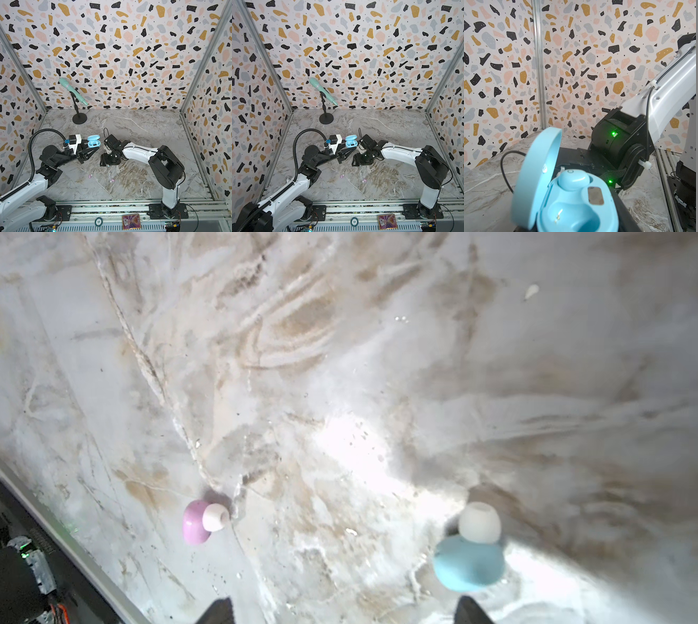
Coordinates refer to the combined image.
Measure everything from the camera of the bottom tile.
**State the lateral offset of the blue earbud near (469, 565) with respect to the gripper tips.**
Approximately 1.5 inches right.

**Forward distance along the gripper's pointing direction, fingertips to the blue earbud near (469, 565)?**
The blue earbud near (469, 565) is 0.7 inches ahead.

